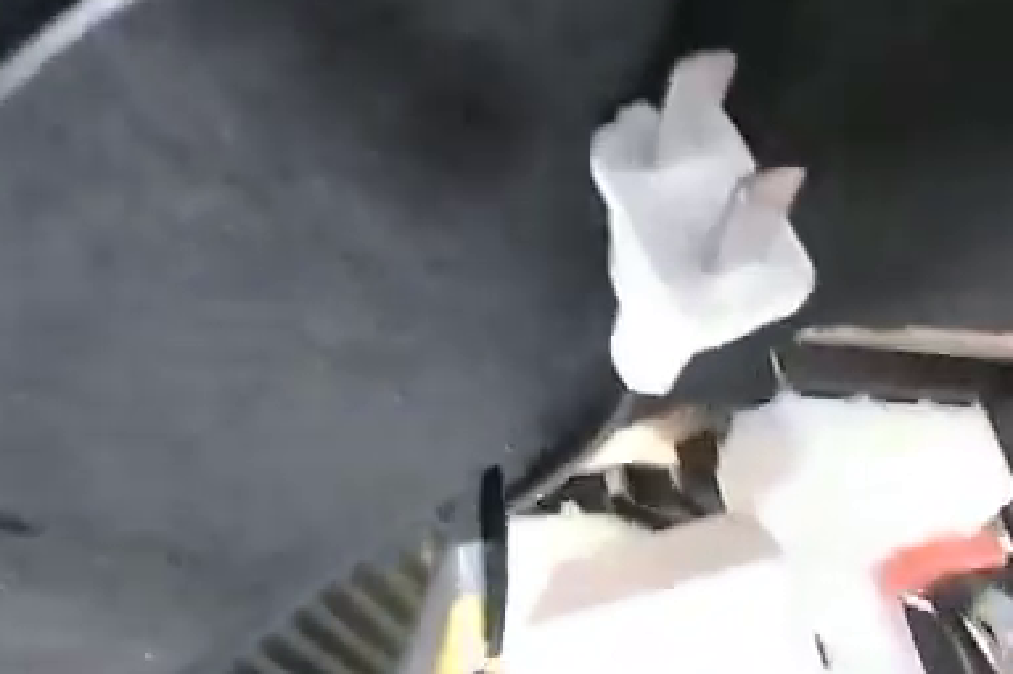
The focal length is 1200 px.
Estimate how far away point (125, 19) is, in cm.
9.6
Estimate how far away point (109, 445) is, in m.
0.16
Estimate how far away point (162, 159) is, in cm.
11.1
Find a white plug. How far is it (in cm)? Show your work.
Location: (710, 262)
Endpoints: (684, 58), (716, 344)
Span in pixels = √((716 - 684)² + (344 - 58)²) = 288 px
Actual span ≈ 2.8 cm
Depth = focal length · actual span / span in pixels = 1200 · 2.8 / 288 = 11.7 cm
